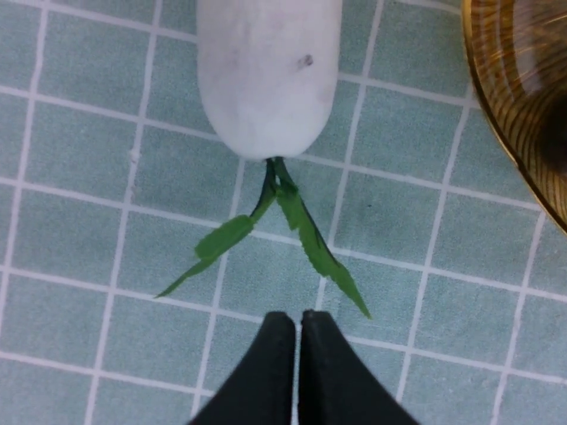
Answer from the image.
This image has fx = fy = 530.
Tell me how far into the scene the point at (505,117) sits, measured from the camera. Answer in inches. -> approximately 8.8 inches
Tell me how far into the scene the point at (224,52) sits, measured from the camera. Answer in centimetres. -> approximately 19.8 centimetres
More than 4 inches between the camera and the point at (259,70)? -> yep
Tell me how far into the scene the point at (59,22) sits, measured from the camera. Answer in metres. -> approximately 0.238 metres
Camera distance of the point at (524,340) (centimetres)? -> approximately 25.5 centimetres
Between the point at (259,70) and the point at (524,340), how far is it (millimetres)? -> approximately 178 millimetres
